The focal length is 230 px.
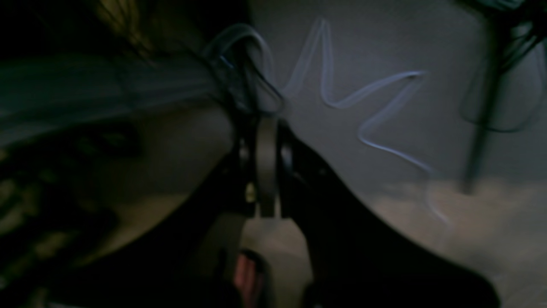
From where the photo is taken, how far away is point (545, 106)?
99 mm
